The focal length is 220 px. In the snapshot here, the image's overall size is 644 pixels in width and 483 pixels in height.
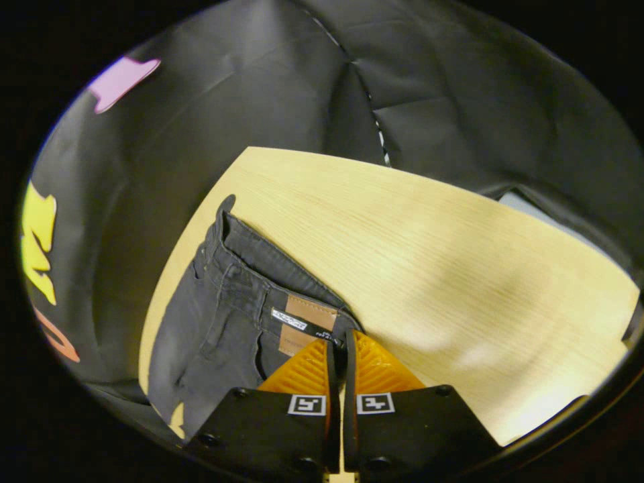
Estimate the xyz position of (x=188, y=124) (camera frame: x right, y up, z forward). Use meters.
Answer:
(-0.276, 0.267, 0.309)

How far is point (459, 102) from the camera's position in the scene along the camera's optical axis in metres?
0.43

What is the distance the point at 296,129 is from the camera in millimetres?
501

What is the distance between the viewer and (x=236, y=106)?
14.01 inches

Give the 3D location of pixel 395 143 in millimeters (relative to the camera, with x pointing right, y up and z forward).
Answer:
(270, 423, 704)

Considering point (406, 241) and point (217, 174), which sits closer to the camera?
point (406, 241)

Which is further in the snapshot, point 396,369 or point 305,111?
point 305,111

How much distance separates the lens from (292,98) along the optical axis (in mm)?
435

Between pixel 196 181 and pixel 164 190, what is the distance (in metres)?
0.08

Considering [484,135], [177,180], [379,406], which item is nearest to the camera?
[379,406]

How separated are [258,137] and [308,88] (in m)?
0.22

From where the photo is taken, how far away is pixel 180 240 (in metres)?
0.43

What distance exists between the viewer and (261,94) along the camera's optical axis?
1.218 feet

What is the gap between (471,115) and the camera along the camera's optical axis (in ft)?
1.48

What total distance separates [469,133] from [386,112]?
0.31 meters

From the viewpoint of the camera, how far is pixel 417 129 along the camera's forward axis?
2.005 ft

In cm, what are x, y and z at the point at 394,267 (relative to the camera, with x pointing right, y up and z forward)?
(5.7, -2.4, 16.0)

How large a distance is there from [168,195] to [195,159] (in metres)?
0.10

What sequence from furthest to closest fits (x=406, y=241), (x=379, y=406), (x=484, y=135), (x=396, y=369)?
(x=484, y=135) → (x=406, y=241) → (x=396, y=369) → (x=379, y=406)

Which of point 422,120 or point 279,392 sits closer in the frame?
point 279,392

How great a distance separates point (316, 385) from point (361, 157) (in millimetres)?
794

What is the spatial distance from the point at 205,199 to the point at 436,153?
0.80m

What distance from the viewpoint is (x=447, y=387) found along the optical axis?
0.186ft
